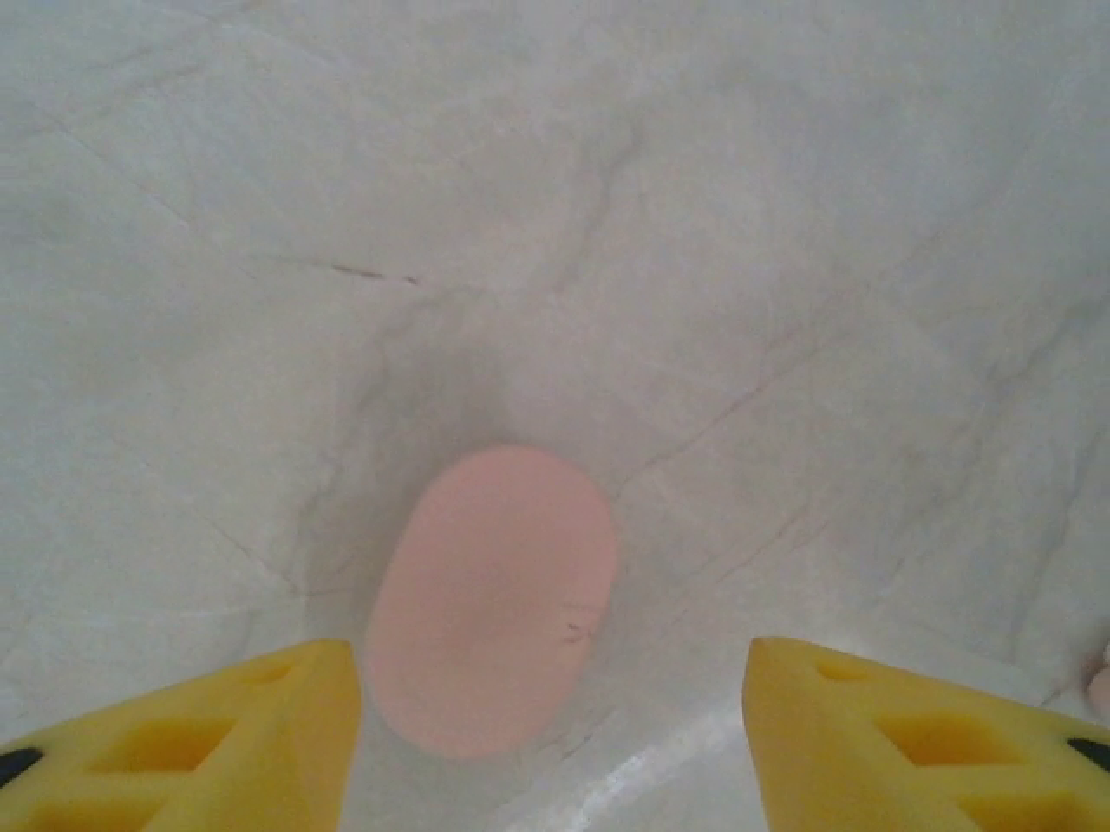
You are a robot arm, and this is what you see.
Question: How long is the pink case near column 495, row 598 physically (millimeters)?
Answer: close to 59 mm

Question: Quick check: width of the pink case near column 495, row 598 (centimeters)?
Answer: About 4 cm.

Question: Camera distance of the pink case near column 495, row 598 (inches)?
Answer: Looks like 5 in.

